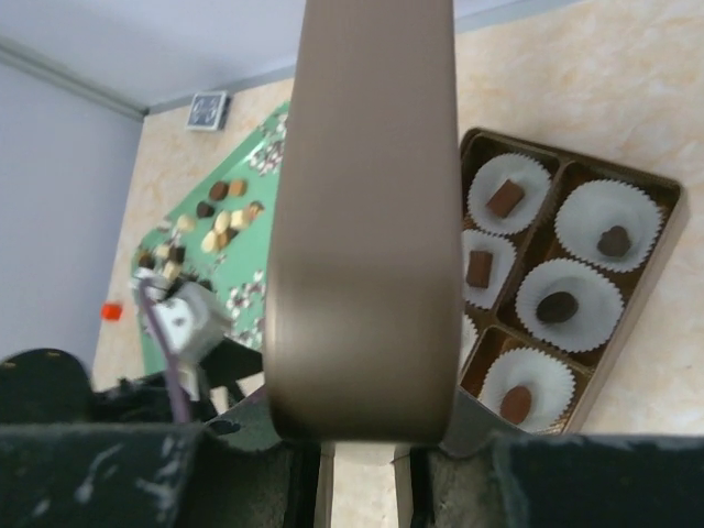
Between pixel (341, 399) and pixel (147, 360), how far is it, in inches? About 32.5 inches
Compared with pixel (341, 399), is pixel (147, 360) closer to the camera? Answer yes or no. No
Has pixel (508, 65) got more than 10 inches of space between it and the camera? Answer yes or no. Yes
